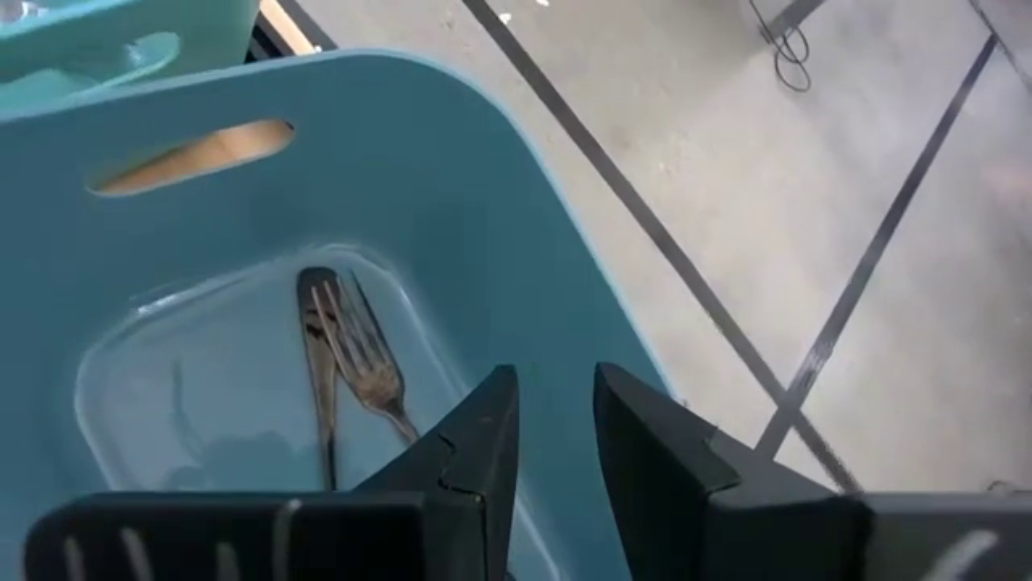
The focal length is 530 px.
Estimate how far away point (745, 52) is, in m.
2.069
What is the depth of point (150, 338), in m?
0.216
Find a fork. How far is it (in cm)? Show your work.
Position in the image: (363, 355)
Endpoints: (342, 374), (391, 352)
Size in the image = √((391 - 342)² + (374 - 352)²) = 54 px
True size ≈ 2.5 cm
Depth = focal length × true size / size in the image = 530 × 2.5 / 54 = 24.5 cm
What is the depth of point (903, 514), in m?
0.036
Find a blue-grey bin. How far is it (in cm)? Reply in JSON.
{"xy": [155, 394], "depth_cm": 21.2}
